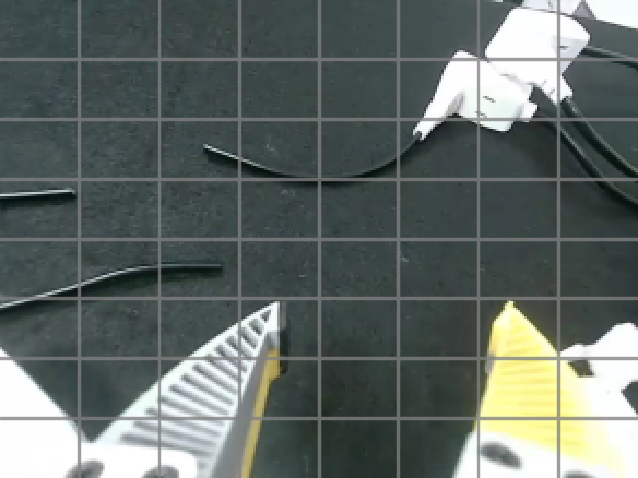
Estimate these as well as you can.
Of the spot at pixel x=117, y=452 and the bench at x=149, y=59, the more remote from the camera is the bench at x=149, y=59.
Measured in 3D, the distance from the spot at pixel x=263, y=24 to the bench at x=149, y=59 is 8 centimetres.
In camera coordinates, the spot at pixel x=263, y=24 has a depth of 28 centimetres.
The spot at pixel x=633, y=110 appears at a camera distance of 29 centimetres.
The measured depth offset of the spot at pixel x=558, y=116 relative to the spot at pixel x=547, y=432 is 19 centimetres.
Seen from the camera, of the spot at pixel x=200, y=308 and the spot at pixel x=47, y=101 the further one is the spot at pixel x=47, y=101.
